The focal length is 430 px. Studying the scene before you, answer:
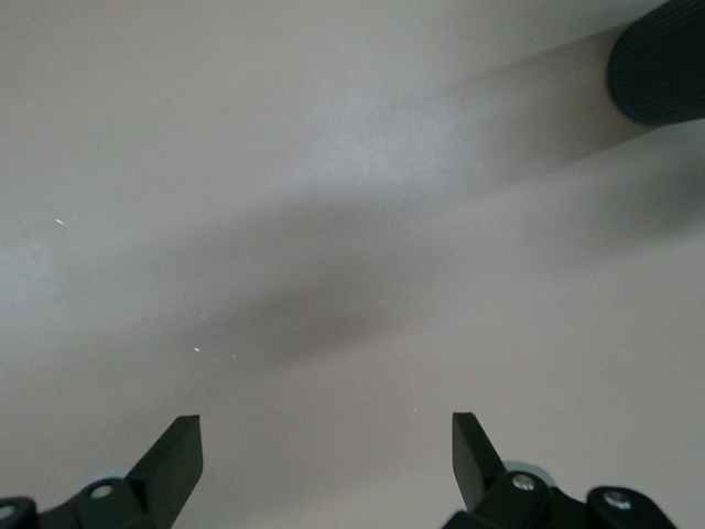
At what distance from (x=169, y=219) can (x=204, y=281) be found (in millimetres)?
65

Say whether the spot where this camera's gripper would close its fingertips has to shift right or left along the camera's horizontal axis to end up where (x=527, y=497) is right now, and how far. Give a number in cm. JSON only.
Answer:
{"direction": "right", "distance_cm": 5.1}

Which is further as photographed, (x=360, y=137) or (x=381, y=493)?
(x=381, y=493)

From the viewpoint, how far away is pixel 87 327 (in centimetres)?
41.0

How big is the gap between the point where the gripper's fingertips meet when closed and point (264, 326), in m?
0.260

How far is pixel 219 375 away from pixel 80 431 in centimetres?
15.7

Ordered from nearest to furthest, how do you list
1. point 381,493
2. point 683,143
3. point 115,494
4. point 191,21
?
1. point 115,494
2. point 191,21
3. point 683,143
4. point 381,493

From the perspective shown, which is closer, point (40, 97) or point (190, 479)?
point (190, 479)

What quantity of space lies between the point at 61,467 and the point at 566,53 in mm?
634

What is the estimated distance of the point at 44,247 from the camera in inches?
15.57

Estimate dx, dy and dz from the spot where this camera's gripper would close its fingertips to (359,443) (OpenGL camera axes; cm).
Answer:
(1.5, -12.3, -27.3)

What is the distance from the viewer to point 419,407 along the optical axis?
1.414 feet

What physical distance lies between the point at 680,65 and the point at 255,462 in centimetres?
49.8

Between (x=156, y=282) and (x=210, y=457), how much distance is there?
0.622ft

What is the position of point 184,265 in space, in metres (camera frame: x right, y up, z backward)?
(-0.161, 0.001, -0.401)

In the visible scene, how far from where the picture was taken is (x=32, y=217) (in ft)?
1.280

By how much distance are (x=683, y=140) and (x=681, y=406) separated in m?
0.267

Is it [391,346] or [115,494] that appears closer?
[115,494]

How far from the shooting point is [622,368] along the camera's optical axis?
427mm

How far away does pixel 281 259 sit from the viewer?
0.401 meters

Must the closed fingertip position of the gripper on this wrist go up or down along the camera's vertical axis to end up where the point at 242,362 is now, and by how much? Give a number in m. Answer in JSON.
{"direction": "down", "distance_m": 0.035}

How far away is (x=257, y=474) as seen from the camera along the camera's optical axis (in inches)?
17.38

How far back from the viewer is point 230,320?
1.349 feet

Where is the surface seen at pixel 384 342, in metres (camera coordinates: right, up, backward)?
(0.029, -0.074, -0.418)

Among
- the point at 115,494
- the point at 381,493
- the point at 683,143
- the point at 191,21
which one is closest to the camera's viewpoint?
the point at 115,494

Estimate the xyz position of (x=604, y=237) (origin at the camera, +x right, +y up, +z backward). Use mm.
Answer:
(237, 27, -403)

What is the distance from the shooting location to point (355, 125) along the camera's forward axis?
1.249ft
